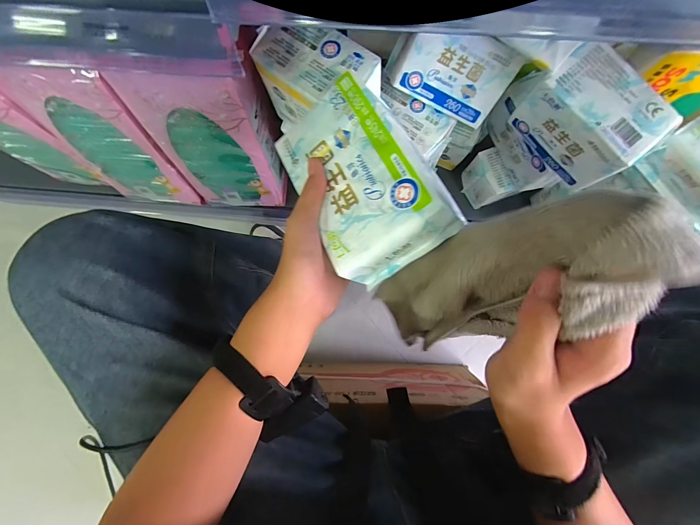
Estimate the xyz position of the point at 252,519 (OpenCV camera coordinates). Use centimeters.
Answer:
(-8.8, 23.2, 28.5)

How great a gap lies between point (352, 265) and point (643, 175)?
0.399m

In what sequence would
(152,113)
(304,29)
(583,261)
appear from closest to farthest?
1. (583,261)
2. (304,29)
3. (152,113)

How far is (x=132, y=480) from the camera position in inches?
10.08

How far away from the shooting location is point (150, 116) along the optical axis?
1.361ft

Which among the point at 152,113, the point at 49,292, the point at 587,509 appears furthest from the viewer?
the point at 152,113

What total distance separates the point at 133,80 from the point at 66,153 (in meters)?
0.250

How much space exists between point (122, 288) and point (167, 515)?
0.190m

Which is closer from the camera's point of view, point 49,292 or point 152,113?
point 49,292

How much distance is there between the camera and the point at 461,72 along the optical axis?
405mm

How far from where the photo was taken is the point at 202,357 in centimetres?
30.6

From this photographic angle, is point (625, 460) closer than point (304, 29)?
Yes

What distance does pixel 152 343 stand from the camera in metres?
0.292

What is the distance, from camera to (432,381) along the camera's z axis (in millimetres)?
611

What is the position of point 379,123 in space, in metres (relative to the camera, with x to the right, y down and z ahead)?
(0.025, -0.116, 0.264)

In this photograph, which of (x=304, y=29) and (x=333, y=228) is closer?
(x=333, y=228)

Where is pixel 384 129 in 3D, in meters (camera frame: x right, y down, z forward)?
(0.029, -0.110, 0.261)

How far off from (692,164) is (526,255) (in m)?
0.326

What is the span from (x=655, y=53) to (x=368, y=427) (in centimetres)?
63.1

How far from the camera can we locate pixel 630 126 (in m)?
0.351

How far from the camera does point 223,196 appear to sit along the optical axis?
1.924ft

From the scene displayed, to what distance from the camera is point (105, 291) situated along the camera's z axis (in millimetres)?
283

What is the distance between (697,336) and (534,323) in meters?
0.266
